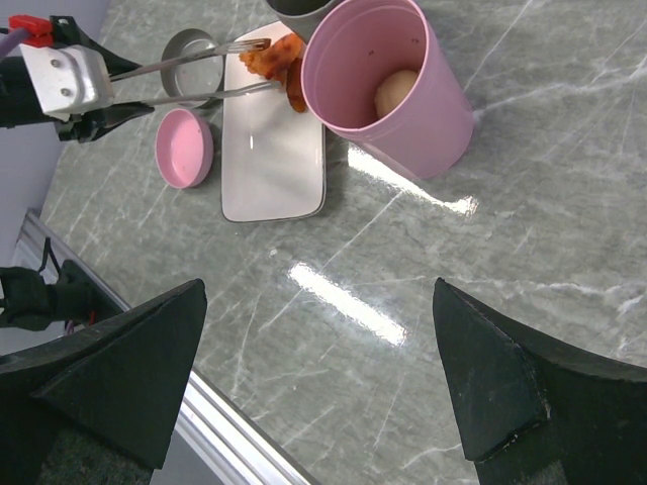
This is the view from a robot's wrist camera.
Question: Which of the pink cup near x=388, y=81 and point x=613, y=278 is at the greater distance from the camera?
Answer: The pink cup near x=388, y=81 lies farther out.

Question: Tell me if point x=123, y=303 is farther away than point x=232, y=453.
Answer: Yes

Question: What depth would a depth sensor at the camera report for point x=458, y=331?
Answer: Close to 11.8 centimeters.

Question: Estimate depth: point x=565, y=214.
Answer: It's 35.2 centimeters away.

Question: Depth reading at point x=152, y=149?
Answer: The depth is 64.4 centimeters.

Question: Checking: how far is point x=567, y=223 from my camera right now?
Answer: 35.1 centimeters or so.

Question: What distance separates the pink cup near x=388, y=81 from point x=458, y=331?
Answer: Around 34.4 centimeters.

